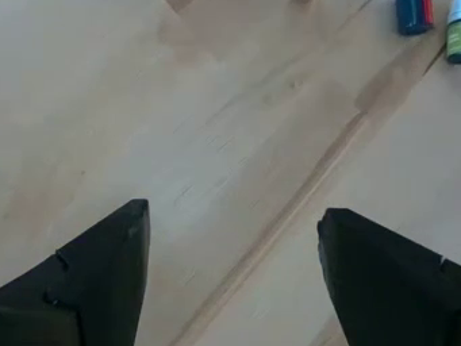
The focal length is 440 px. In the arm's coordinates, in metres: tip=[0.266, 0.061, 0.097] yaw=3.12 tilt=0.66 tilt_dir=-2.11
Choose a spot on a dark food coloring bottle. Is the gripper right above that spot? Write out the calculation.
Dark food coloring bottle: pixel (415, 14)
Going straight down, the gripper lands at: (146, 230)
Error right in the picture ≈ 0.146 m
Error up in the picture ≈ 0.119 m
Picture right, in the arm's axes = (cos(yaw), sin(yaw)) = (cos(3.12), sin(3.12)) = (-1.000, 0.022)
Picture up, in the arm's axes = (-sin(yaw), cos(yaw)) = (-0.022, -1.000)
Move = error right × picture right + error up × picture up = 0.146 × (-1.000, 0.022) + 0.119 × (-0.022, -1.000) = (-0.149, -0.116) m
Goal = tip + move = (0.266, 0.061) + (-0.149, -0.116) = (0.117, -0.055) m
Length of the move = √((-0.149)² + (-0.116)²) = 0.189 m
Lined up (within 0.02 m)? 0.189 ≥ 0.02, so no
